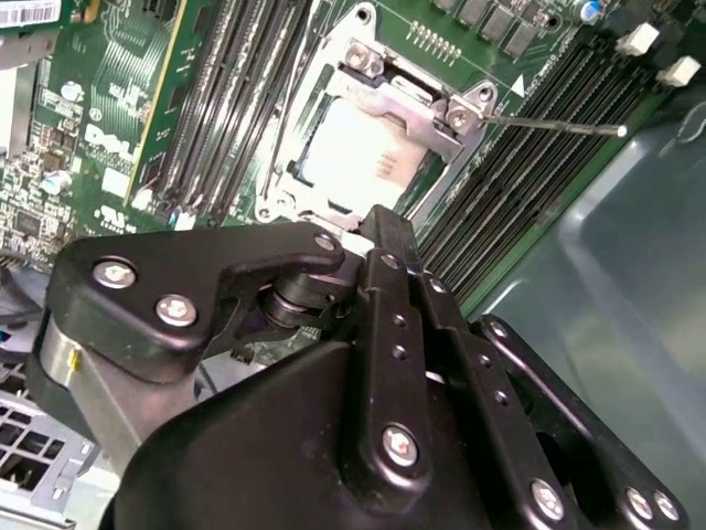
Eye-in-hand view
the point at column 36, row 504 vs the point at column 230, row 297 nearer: the point at column 230, row 297
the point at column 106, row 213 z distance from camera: 211 millimetres
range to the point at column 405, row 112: 168 millimetres
